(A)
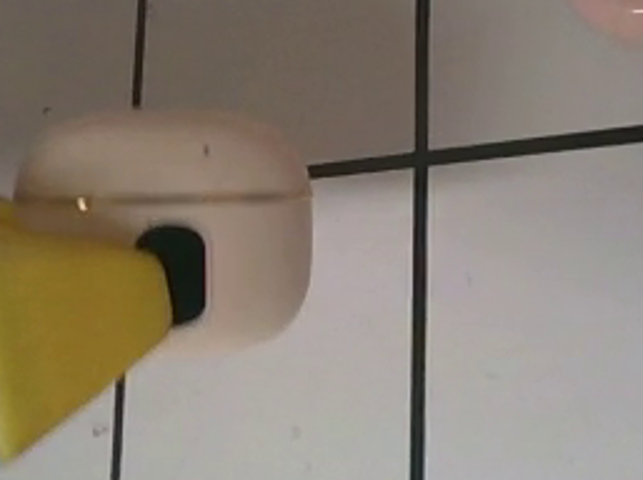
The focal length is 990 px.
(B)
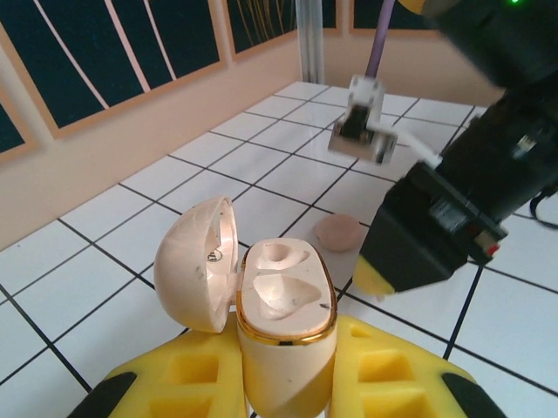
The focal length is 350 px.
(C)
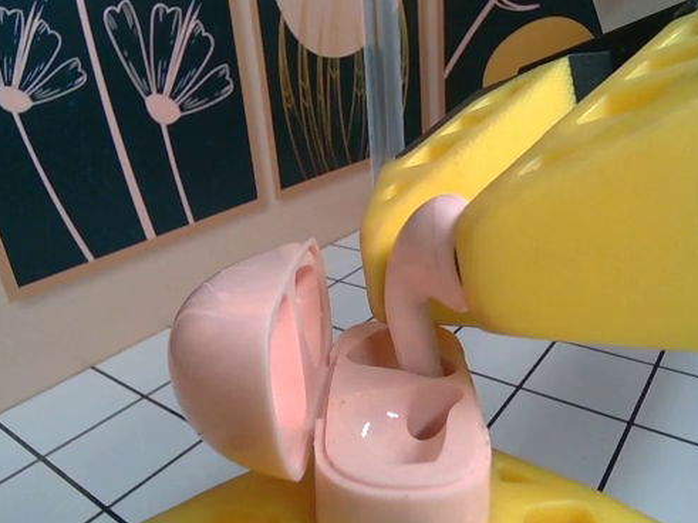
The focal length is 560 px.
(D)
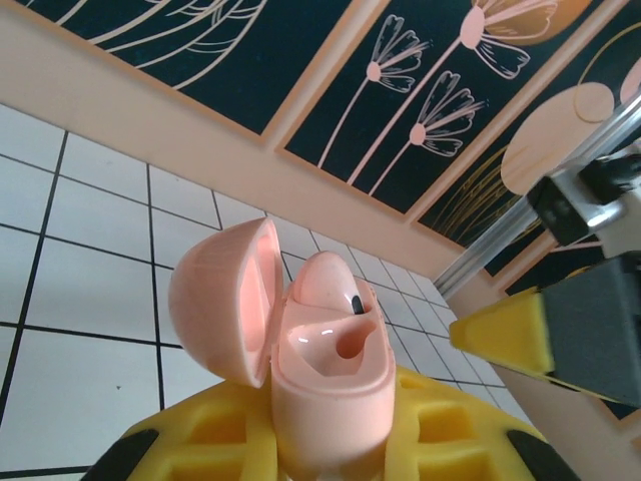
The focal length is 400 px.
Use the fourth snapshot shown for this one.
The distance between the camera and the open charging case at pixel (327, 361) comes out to 0.072 m.
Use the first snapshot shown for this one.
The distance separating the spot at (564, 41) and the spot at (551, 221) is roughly 0.042 m.
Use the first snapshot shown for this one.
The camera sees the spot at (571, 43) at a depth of 0.224 m.
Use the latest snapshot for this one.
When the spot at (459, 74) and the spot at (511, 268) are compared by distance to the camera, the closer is the spot at (459, 74).
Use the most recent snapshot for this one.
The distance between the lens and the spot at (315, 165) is 0.642 m.
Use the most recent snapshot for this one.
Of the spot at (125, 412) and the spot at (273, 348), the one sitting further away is the spot at (125, 412).
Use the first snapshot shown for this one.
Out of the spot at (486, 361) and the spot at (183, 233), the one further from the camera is the spot at (486, 361).
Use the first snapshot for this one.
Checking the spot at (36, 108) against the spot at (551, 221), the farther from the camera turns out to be the spot at (36, 108).
